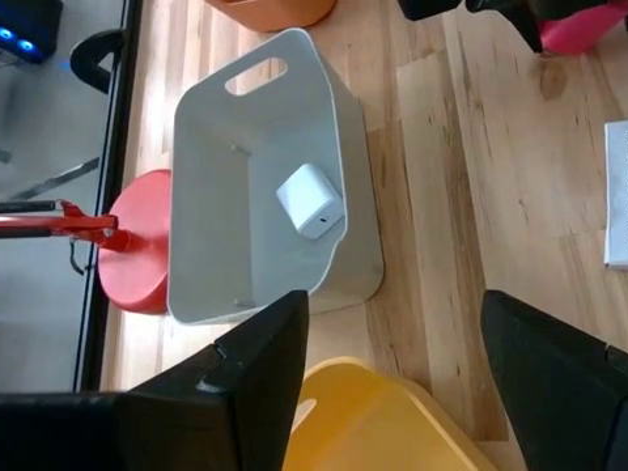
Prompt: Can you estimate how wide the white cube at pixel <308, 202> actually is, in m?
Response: 0.04 meters.

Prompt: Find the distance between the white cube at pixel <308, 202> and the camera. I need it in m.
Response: 0.33 meters.

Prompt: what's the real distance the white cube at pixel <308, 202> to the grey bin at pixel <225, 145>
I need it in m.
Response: 0.12 meters.

